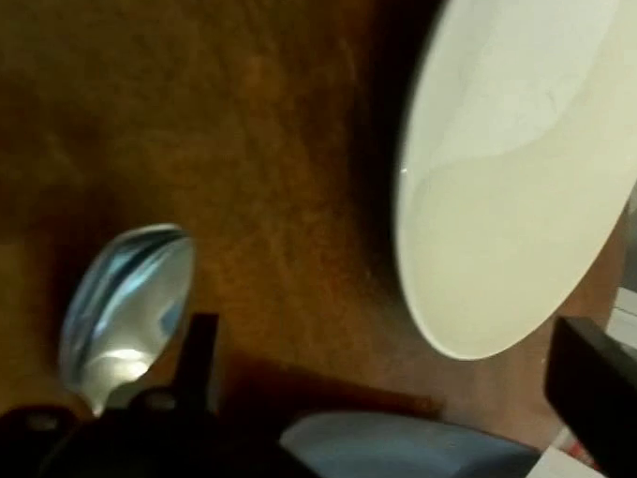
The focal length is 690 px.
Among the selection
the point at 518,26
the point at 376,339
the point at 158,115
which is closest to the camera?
the point at 158,115

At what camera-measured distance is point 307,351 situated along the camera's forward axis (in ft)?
0.921

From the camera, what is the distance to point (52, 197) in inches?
6.90

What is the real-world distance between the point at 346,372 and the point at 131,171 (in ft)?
0.508

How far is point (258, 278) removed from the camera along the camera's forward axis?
0.244 metres

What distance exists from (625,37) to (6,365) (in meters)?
0.295

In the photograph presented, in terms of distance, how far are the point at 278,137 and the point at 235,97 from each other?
24 mm

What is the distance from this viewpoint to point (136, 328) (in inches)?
7.44

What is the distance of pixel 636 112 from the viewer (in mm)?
352

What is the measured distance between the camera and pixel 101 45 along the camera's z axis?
0.564ft

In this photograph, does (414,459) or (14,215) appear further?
(414,459)

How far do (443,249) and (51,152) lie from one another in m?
0.185

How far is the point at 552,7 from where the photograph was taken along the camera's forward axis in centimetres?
29.7

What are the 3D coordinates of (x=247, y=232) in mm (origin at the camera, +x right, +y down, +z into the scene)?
(-24, -2, 232)

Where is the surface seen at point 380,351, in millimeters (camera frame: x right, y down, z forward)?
(28, 52, 322)

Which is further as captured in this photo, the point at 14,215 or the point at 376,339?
the point at 376,339

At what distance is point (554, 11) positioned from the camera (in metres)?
0.299

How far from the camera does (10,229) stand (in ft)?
0.555

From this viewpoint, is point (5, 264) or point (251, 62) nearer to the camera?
point (5, 264)

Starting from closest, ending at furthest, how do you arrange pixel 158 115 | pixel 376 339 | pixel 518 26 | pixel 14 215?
1. pixel 14 215
2. pixel 158 115
3. pixel 518 26
4. pixel 376 339

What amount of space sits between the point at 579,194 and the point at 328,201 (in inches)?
6.34

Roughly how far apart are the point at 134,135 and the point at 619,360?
5.14 inches

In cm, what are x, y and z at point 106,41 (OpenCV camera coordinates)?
(-5.4, -5.0, 17.3)
